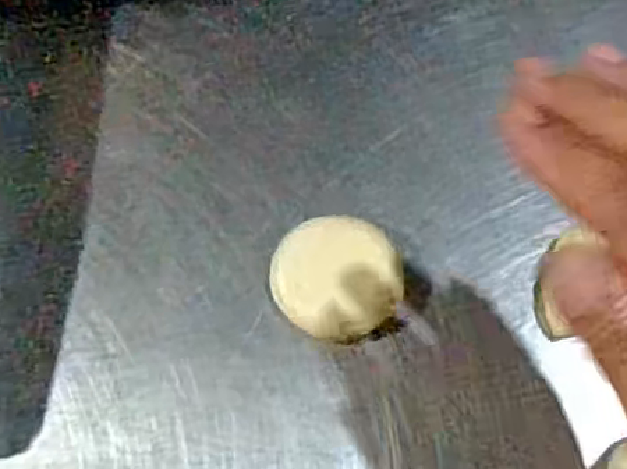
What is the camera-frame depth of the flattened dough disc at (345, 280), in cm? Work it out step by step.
Edges: (268, 280), (404, 280)
True size across the view ≈ 7.1 cm
Size in pixels = 404 − 268 = 136 px
Focal length ≈ 910 px
Distance from the camera = focal length × true size ÷ size in pixels = 910 × 7.1 ÷ 136 = 47.5 cm
